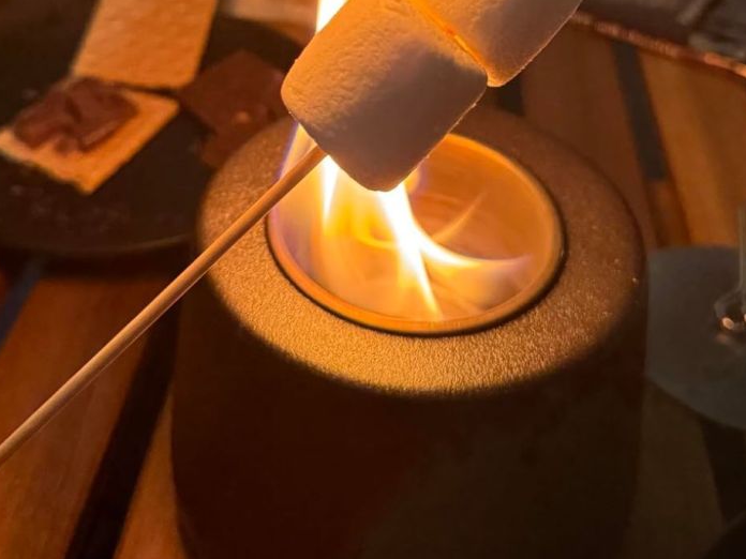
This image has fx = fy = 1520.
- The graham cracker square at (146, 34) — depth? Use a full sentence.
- The distance from the camera to the graham cracker square at (146, 34) is 59.1 cm.
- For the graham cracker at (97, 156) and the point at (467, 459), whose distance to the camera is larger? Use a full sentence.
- Looking at the graham cracker at (97, 156) and the point at (467, 459), the one further back is the graham cracker at (97, 156).
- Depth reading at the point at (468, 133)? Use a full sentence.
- The estimated depth of the point at (468, 133) from the camera is 43.9 cm.
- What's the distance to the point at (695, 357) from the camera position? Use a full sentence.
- In camera coordinates, the point at (695, 357) has a depth of 48.4 cm.
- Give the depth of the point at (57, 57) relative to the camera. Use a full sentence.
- The scene depth at the point at (57, 57) is 57.7 cm.
